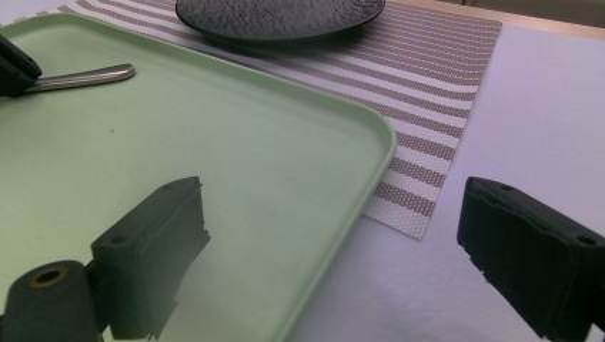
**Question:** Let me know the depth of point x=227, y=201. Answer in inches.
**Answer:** Its depth is about 6.4 in.

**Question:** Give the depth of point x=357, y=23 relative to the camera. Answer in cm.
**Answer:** Close to 26.9 cm.

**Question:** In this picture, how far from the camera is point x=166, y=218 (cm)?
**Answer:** Point x=166, y=218 sits about 7.2 cm away.

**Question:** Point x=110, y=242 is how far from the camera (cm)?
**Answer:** Point x=110, y=242 sits about 6.2 cm away.

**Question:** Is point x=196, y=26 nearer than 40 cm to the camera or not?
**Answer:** Yes

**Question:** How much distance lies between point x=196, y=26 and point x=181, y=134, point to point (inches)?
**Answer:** Straight line: 5.0 in.

